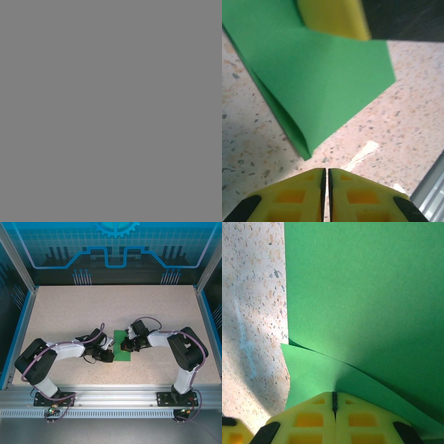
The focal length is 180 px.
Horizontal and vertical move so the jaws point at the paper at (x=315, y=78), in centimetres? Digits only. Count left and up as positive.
(0.7, 4.1)
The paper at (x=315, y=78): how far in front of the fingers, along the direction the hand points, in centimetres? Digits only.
3.5
